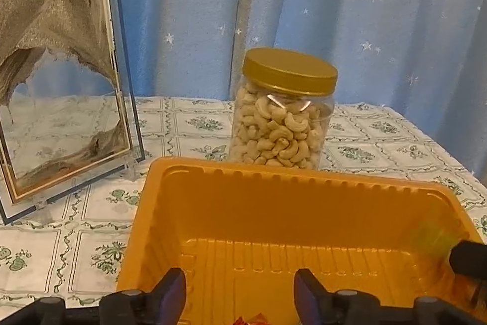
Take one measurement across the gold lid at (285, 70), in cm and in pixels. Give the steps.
Real size: about 8.9 cm
Edges: (244, 61), (336, 83)
Size in the image = sqrt((336 - 244)^2 + (83 - 61)^2) = 95 px
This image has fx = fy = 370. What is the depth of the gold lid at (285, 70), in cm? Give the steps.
Distance from the camera = focal length * real size / size in the image = 370 * 8.9 / 95 = 34.7 cm
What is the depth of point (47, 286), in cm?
25.3
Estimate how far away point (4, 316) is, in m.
0.222
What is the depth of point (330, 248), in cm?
32.9
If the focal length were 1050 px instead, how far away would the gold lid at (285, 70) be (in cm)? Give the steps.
Distance from the camera = focal length * real size / size in the image = 1050 * 8.9 / 95 = 98.4 cm
